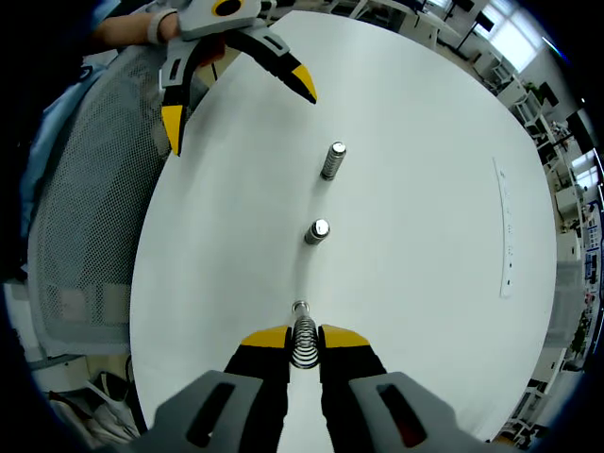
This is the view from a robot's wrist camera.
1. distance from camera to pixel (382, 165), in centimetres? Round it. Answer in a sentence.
Pixel (382, 165) has a depth from the camera of 23 cm.
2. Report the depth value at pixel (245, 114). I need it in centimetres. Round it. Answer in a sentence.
From the viewpoint of this photo, pixel (245, 114) is 23 cm away.
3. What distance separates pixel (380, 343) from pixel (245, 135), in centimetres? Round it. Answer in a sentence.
The distance separating pixel (380, 343) and pixel (245, 135) is roughly 31 cm.
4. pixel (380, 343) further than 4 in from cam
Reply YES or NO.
YES
